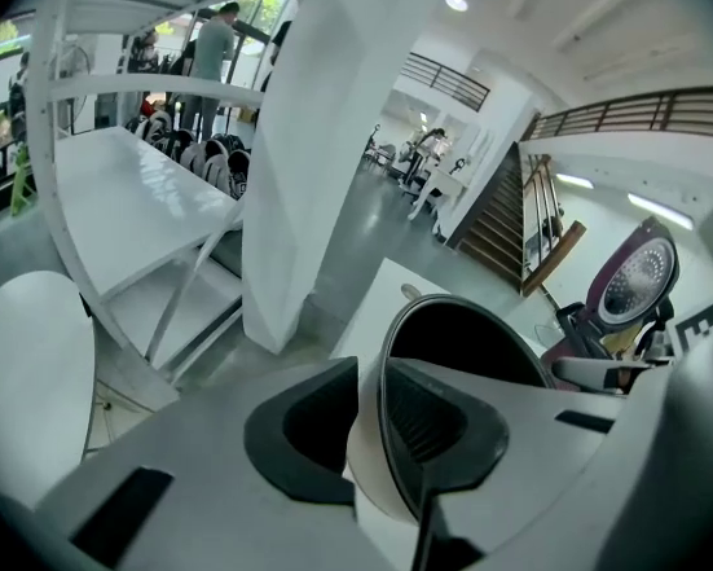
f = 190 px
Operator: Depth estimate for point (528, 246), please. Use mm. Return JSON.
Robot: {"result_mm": 2377}
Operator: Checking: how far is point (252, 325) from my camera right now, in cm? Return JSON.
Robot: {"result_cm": 86.0}
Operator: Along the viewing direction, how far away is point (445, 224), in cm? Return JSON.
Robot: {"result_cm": 216.9}
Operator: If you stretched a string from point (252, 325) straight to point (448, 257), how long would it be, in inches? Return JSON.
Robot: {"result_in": 83.2}
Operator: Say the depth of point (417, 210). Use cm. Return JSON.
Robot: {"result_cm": 234.0}
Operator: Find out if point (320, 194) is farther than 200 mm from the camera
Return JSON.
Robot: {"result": true}
